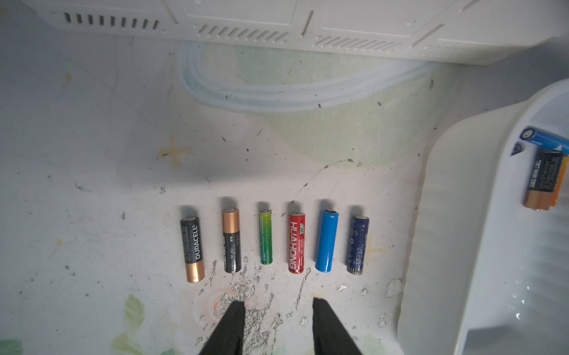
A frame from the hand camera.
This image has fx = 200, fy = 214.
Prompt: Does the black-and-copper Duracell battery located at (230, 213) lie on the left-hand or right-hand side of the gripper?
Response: Left, that's it.

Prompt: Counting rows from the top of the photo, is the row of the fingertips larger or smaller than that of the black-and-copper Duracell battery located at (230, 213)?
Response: The row number is larger for the fingertips.

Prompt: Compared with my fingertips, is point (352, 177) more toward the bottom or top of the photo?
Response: Point (352, 177) is closer to the top edge than the fingertips.

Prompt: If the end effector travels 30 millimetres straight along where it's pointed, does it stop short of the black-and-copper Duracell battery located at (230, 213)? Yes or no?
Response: yes

